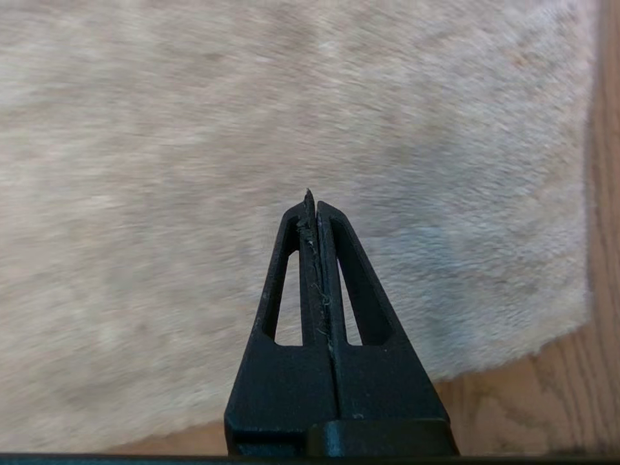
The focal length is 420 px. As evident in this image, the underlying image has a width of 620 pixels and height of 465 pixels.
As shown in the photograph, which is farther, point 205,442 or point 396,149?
point 205,442

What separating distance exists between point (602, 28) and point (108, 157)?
0.311 m

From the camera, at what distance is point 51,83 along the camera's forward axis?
238mm

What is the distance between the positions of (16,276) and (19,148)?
96 millimetres

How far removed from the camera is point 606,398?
0.389 meters

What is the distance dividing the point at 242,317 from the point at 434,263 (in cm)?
14.5

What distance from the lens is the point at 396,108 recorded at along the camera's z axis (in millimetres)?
260

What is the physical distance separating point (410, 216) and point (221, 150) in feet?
0.431

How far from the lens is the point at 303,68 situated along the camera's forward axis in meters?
0.248

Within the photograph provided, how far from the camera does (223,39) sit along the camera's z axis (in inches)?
9.37

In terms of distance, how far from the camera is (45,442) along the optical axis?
34.7cm

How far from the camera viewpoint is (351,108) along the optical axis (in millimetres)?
259

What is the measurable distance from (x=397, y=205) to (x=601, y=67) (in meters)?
0.148

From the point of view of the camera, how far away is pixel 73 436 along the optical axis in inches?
13.72

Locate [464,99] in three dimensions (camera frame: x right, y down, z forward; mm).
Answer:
(92, -80, 260)

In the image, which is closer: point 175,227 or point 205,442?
point 175,227

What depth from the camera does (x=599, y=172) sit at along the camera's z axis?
301 mm

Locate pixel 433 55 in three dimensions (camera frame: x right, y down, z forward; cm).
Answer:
(7.1, -10.3, 25.0)

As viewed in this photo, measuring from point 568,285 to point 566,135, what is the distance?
112 millimetres

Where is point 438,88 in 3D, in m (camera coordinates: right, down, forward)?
(0.076, -0.086, 0.257)
